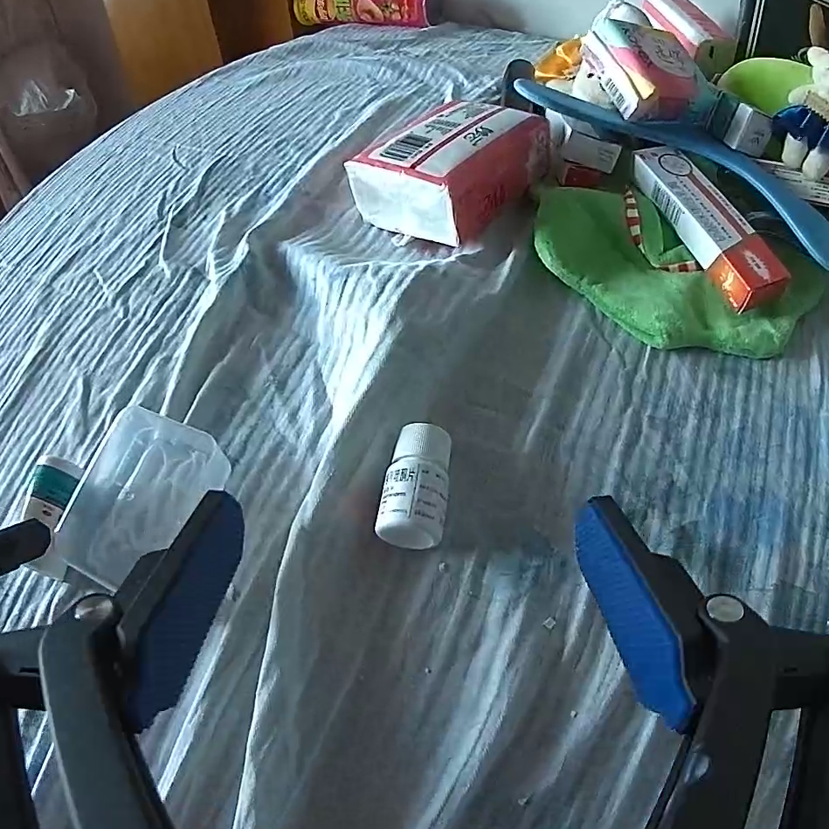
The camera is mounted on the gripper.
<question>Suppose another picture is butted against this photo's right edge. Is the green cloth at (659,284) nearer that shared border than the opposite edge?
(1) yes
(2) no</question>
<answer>(1) yes</answer>
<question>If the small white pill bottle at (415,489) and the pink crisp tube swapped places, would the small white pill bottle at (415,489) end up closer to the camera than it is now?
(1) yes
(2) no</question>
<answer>(2) no</answer>
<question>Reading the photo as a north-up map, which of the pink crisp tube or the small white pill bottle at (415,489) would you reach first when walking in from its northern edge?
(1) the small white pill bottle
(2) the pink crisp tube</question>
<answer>(2) the pink crisp tube</answer>
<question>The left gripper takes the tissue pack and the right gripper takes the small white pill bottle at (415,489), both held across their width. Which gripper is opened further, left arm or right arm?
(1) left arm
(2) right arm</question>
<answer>(1) left arm</answer>
